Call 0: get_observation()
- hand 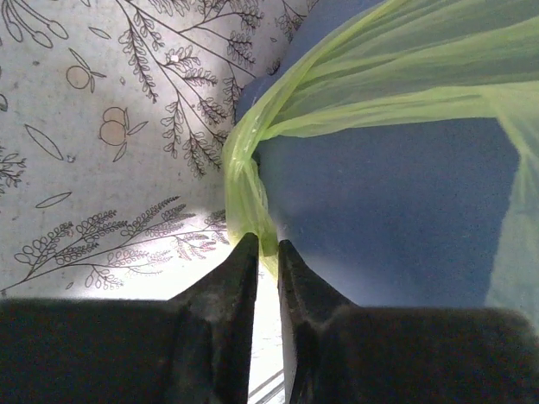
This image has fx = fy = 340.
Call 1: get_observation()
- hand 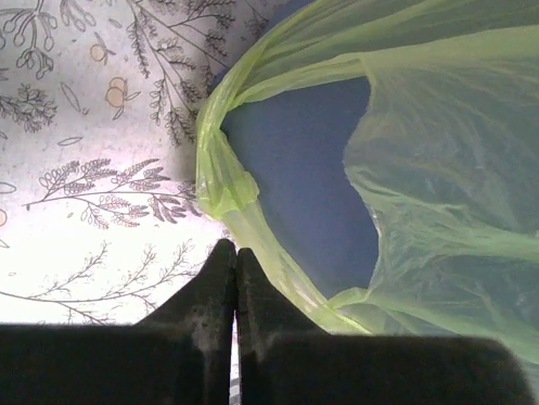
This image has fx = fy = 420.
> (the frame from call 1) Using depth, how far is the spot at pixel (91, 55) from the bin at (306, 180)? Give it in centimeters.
10.9 centimetres.
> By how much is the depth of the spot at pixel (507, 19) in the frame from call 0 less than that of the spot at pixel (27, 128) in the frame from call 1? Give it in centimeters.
8.0 centimetres.
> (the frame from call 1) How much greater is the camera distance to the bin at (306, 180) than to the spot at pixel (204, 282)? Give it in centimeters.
7.8 centimetres.
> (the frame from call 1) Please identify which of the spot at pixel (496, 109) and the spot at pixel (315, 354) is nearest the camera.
The spot at pixel (315, 354).
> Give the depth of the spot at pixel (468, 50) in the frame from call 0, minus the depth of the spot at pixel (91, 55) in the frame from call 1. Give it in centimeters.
-8.9 centimetres.
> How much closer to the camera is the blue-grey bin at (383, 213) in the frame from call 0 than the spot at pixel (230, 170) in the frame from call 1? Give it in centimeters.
10.3 centimetres.
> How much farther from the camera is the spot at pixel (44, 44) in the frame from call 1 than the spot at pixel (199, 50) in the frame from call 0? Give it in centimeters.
2.5 centimetres.
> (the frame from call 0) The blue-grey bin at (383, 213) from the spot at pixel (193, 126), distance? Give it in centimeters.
8.7 centimetres.
